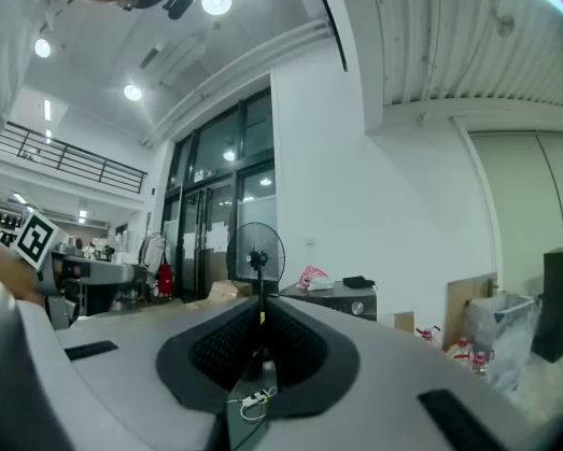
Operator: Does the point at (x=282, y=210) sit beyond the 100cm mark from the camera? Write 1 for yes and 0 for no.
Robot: 1
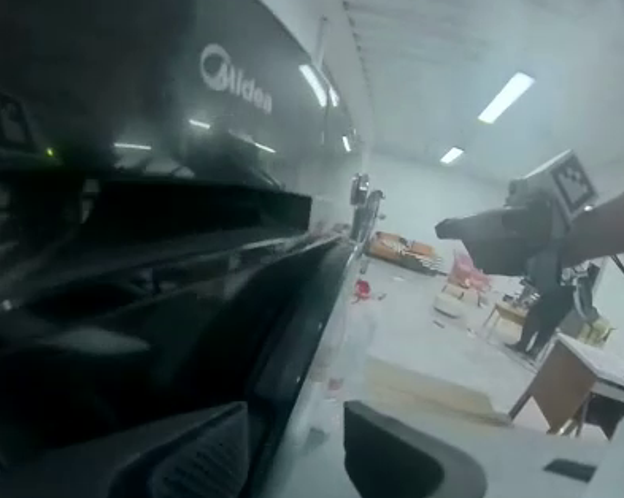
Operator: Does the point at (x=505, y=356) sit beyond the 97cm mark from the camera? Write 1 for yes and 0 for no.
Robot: 1
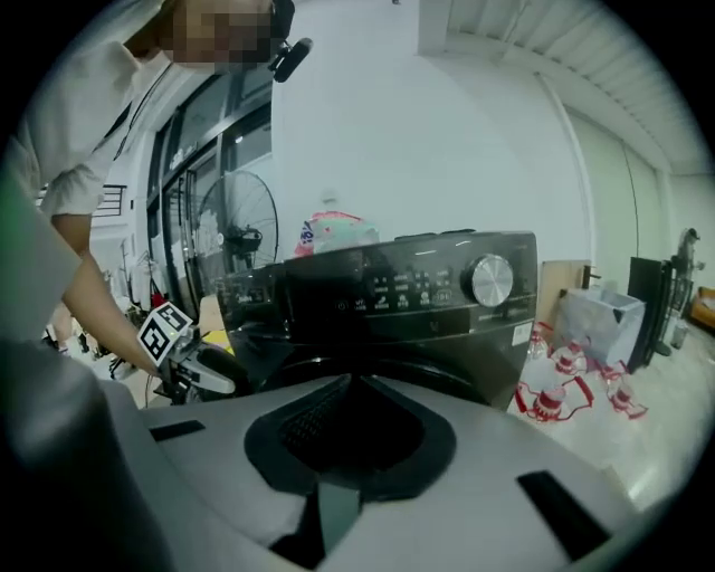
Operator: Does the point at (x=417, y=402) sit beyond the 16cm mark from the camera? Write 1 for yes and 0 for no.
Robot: 0
